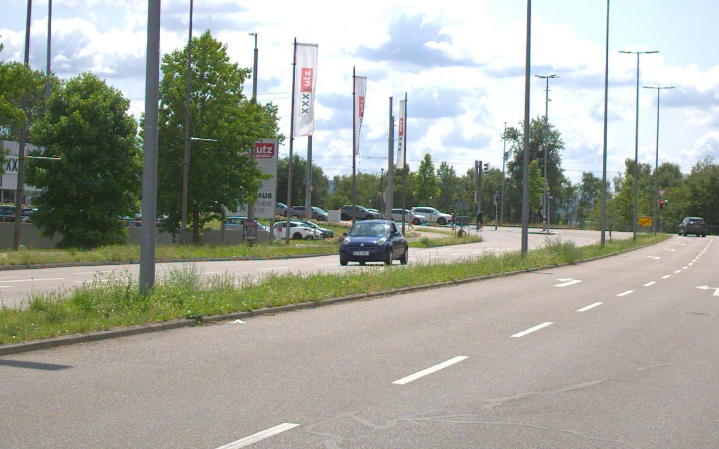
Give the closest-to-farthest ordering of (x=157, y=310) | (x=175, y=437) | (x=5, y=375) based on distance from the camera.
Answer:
(x=175, y=437) < (x=5, y=375) < (x=157, y=310)

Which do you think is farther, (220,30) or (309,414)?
(220,30)

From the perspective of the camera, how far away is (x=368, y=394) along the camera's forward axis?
13425 mm

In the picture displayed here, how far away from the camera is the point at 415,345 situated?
18.0 m

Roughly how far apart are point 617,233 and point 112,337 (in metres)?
60.9

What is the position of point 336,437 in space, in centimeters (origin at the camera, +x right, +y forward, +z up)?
(-16, 1099, -147)

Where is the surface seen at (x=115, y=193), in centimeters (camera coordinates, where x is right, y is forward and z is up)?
(-965, 6266, 122)

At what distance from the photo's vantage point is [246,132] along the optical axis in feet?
240

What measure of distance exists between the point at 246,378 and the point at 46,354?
220 centimetres

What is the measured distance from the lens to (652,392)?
14.6 metres

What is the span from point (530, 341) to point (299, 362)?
4.77 m

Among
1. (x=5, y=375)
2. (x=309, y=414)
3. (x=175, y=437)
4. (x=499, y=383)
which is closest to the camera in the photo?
(x=175, y=437)

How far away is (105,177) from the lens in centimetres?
6110

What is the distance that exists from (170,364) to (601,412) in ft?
13.9

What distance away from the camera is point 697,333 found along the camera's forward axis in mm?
22153

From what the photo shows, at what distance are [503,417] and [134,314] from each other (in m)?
6.70

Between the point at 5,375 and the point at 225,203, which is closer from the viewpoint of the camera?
the point at 5,375

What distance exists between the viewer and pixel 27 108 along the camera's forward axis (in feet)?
161

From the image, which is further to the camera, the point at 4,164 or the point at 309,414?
the point at 4,164

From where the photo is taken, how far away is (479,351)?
17.8m

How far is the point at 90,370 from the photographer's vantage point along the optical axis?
1401cm

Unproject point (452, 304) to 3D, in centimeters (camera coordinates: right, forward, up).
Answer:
(152, 2612, -131)

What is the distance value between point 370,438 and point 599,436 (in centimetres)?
179
